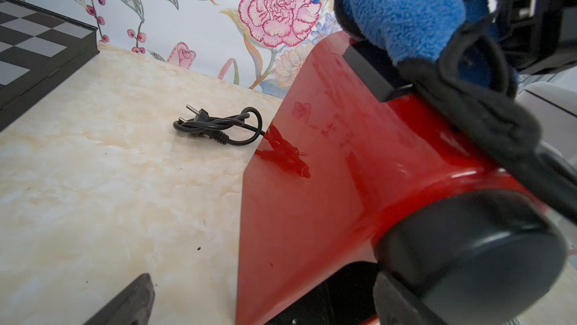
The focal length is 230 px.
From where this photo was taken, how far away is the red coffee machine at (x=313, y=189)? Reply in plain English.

Around 0.142 m.

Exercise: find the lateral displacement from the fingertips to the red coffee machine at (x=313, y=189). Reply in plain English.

That's 0.030 m right.

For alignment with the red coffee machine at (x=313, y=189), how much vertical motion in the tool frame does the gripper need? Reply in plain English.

0.008 m up in the tool frame.

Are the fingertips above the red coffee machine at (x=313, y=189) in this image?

No.

